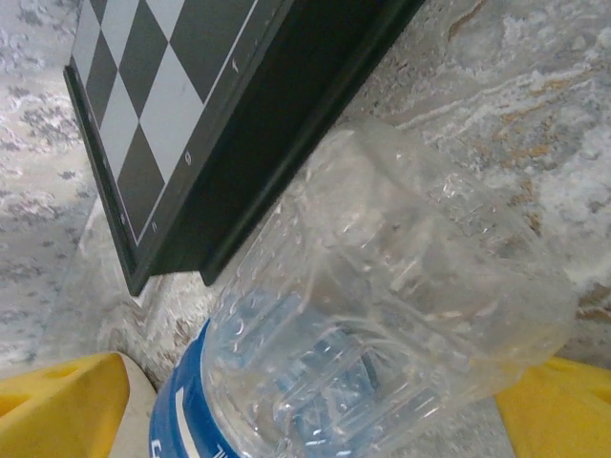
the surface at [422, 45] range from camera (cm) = 12
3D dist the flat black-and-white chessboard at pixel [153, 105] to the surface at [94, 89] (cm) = 8
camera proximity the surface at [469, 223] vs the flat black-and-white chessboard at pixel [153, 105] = surface at [469, 223]
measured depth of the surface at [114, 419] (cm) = 9
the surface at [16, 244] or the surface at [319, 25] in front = surface at [319, 25]
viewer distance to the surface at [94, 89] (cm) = 21
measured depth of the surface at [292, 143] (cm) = 15
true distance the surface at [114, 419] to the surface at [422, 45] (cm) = 14
